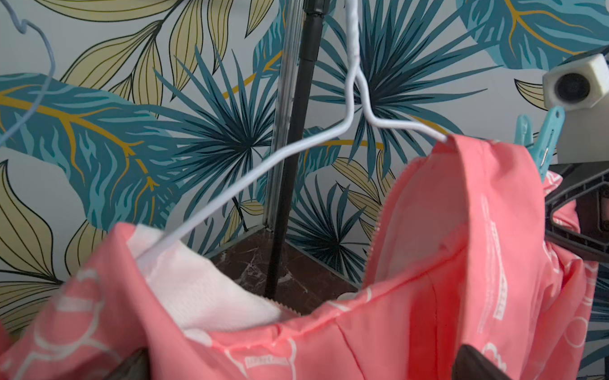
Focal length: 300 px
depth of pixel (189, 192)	0.770 m
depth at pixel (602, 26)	0.489 m
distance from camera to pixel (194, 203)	0.799 m
